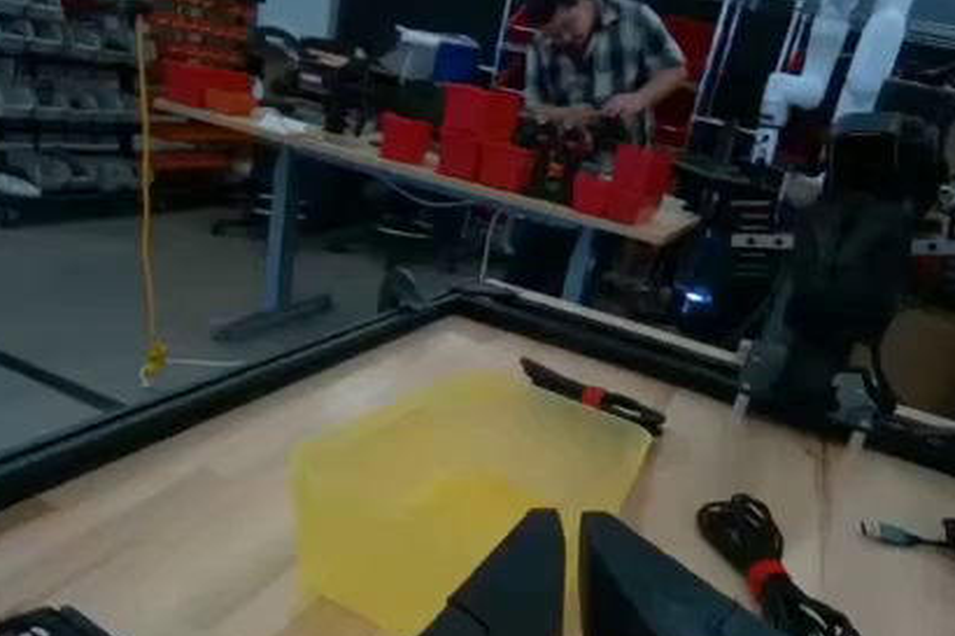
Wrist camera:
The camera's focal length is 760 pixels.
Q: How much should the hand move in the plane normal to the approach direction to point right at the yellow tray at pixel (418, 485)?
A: Left by 2.7 inches, down by 5.3 inches.
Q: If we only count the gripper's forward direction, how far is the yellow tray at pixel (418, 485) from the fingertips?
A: 12.5 inches.
